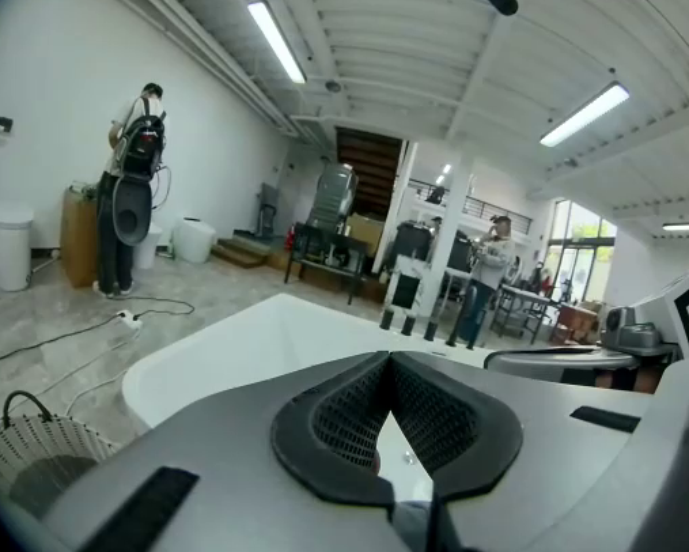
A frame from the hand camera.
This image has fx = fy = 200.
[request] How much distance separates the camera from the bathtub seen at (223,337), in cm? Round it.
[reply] 58 cm.
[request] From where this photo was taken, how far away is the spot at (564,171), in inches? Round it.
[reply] 68 in.
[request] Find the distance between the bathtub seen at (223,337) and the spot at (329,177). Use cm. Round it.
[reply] 324 cm.
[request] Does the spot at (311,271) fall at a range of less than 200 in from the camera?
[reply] Yes.
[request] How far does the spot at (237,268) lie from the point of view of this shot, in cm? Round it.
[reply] 288 cm.
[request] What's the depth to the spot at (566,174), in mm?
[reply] 1708 mm.
